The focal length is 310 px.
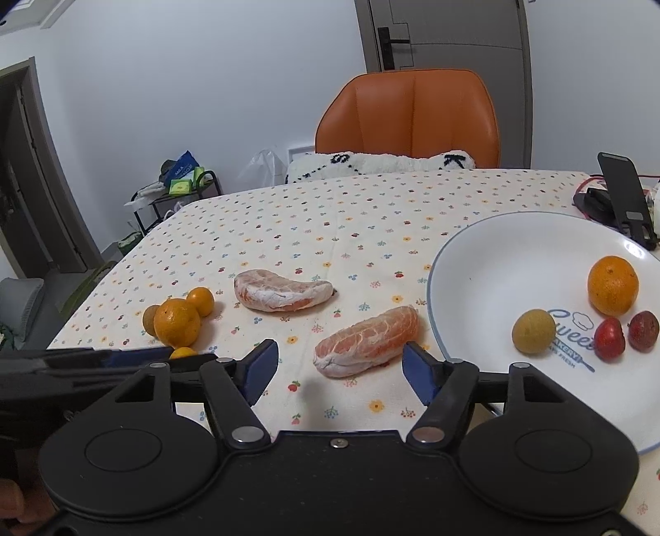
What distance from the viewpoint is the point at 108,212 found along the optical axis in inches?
81.10

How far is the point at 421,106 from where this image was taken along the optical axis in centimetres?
66.7

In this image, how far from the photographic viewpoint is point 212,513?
1.34 inches

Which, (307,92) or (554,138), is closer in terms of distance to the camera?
(554,138)

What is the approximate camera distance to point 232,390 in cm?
7.4

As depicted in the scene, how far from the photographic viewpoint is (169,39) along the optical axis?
4.054 feet

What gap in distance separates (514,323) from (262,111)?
173.4cm

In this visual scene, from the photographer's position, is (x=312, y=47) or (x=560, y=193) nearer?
(x=560, y=193)

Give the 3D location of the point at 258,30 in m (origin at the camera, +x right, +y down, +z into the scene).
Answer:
(-0.433, -1.291, 1.229)

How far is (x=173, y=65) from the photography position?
1346 millimetres

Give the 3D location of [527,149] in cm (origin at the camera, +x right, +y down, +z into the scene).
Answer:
(106.8, -69.8, 141.0)

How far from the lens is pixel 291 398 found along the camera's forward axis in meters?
0.172

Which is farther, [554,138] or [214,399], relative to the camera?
[554,138]

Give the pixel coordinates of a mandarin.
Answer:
(613, 284)

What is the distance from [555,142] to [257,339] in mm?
1572

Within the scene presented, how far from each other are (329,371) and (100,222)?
9.550 ft

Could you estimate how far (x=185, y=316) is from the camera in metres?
0.209

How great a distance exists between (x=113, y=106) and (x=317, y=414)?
7.946ft

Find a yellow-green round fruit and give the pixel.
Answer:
(534, 332)
